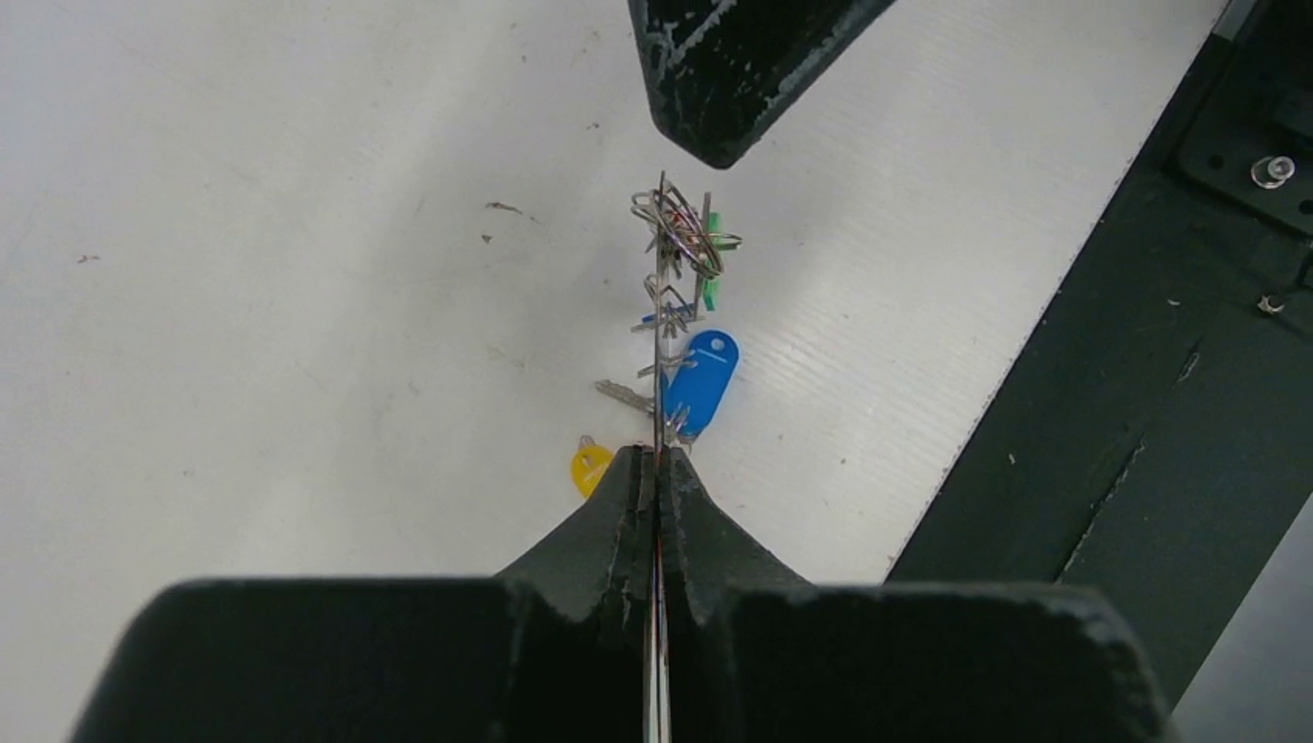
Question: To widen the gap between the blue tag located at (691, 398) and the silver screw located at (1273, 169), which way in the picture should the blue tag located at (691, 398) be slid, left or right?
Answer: left

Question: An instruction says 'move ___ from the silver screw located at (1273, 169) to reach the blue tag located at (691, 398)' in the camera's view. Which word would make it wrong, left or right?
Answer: right

